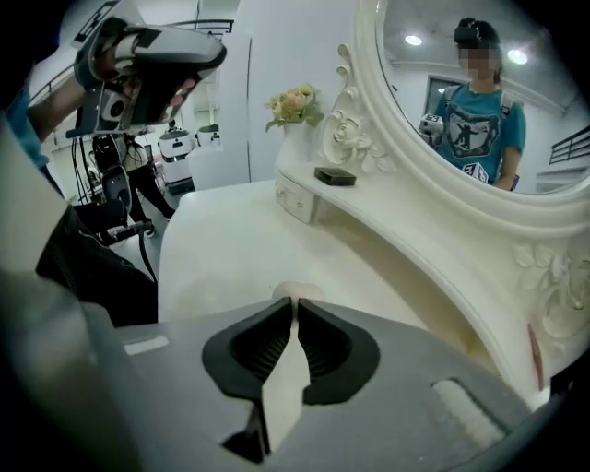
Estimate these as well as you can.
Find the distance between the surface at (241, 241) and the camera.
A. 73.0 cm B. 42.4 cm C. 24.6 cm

C.

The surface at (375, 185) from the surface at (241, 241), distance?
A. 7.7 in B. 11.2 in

B.

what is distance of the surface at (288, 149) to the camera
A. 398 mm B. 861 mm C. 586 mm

A.

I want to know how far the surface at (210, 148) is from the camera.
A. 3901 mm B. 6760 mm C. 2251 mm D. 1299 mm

D.

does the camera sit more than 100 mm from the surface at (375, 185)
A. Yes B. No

A.

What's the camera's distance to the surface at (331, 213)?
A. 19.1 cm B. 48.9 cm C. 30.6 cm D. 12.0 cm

C.

